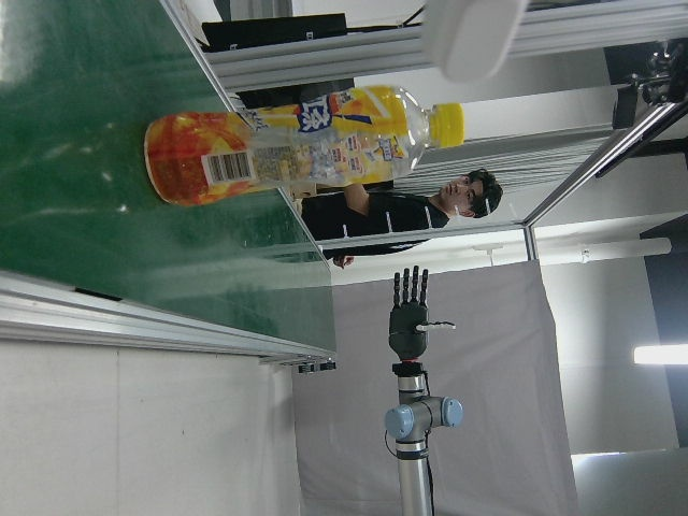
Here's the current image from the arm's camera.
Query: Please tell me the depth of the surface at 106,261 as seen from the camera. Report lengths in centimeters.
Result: 28.0 centimeters.
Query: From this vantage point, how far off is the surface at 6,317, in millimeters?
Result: 213 millimeters.
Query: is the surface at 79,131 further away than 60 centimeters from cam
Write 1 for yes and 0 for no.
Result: 0
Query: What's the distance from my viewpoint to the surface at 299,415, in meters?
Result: 1.774 meters.
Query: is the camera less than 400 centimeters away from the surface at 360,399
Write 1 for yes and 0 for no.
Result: 1
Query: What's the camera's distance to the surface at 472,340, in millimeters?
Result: 1757 millimeters.
